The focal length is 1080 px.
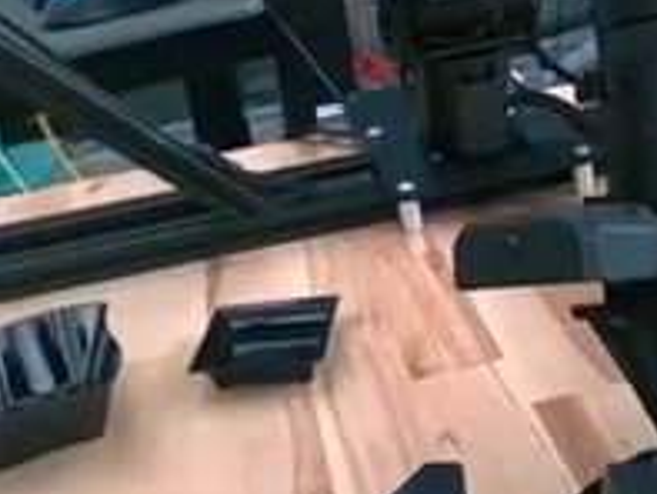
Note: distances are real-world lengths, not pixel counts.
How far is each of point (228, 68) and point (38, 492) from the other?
25.68 inches

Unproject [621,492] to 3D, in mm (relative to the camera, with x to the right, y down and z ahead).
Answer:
(27, 22, 95)

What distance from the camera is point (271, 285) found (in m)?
0.598

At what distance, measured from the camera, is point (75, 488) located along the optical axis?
1.488ft

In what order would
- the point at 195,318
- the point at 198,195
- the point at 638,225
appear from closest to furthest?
the point at 638,225, the point at 195,318, the point at 198,195

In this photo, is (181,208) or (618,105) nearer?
(618,105)

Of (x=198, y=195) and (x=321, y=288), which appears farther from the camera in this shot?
(x=198, y=195)

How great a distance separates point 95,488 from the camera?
0.451 metres

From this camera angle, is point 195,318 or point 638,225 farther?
point 195,318

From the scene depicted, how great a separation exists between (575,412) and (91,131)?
322 mm

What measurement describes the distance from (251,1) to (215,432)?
0.623m

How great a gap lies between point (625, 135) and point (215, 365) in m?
0.239

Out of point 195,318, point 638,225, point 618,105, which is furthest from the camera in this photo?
point 195,318

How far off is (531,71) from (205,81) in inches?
18.12

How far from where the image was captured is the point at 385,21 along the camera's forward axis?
25.06 inches

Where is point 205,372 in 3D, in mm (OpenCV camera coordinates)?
(-56, 58, 506)

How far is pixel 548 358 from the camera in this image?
0.478 m

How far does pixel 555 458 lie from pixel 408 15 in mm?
288

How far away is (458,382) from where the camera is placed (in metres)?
0.474

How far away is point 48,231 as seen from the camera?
687mm

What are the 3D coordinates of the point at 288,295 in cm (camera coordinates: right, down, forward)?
(-2.0, 2.6, 58.1)

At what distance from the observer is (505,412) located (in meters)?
0.446

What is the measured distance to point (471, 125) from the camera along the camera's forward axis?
2.112 ft
